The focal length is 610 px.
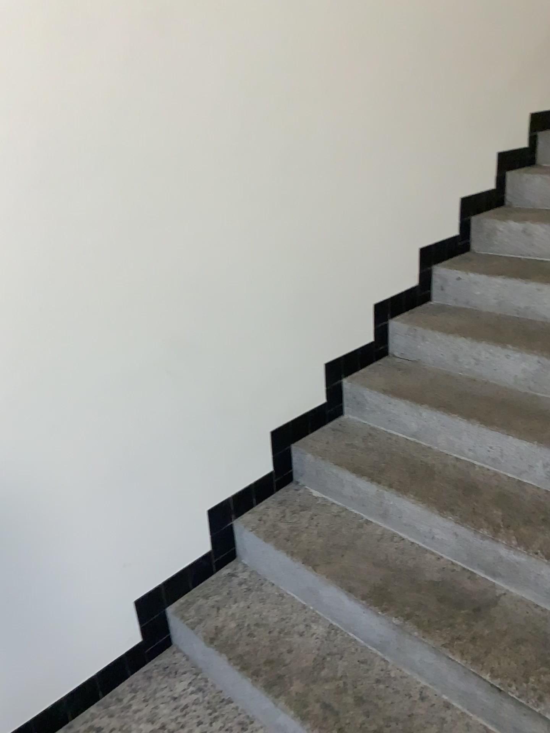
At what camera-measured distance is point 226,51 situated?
5.31ft

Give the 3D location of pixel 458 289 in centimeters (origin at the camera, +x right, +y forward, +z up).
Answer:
(76, 249, 28)

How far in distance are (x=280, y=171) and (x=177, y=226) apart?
416 millimetres

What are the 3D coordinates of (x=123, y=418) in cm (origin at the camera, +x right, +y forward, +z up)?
(-41, 164, -16)

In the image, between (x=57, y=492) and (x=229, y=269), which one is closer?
(x=57, y=492)

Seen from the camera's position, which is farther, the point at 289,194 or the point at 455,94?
the point at 455,94

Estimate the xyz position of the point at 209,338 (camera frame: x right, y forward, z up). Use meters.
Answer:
(-0.19, 1.80, 0.06)

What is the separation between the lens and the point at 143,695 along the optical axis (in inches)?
70.3

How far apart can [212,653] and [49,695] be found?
1.50 ft

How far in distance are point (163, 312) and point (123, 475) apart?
47cm

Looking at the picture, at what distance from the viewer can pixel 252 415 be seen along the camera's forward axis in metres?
2.01

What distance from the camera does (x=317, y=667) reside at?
1.64 meters

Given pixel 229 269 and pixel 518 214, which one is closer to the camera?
pixel 229 269

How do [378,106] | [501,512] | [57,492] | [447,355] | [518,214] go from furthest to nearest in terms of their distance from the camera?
[518,214] → [447,355] → [378,106] → [501,512] → [57,492]

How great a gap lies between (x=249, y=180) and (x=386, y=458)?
39.7 inches

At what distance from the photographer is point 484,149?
2695 millimetres

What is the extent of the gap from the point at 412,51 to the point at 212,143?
3.23ft

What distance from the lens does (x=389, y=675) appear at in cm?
160

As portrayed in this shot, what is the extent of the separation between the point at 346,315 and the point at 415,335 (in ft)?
0.98

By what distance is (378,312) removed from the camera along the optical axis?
2391 millimetres

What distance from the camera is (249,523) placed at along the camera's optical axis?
2041 millimetres

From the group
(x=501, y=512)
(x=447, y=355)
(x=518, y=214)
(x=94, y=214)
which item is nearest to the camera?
(x=94, y=214)

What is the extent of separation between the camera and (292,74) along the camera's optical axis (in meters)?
1.80
